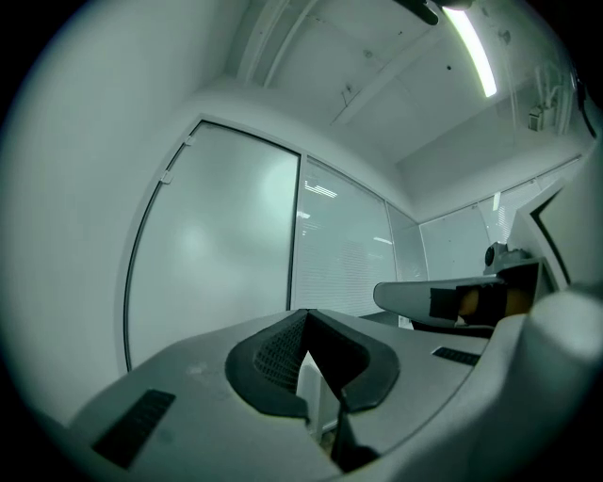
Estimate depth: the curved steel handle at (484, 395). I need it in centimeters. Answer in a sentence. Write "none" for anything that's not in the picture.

none

Need depth of the pale door pane at (217, 253) from the camera. I need it in centimeters. Answer in a sentence. Write "none" for anything that's not in the picture.

The camera sees the pale door pane at (217, 253) at a depth of 70.0 centimetres.

Looking at this photo, what's the depth of the point at (214, 126) (centimeters)? Answer in a sentence.

Measured from the camera, the point at (214, 126) is 84.2 centimetres away.

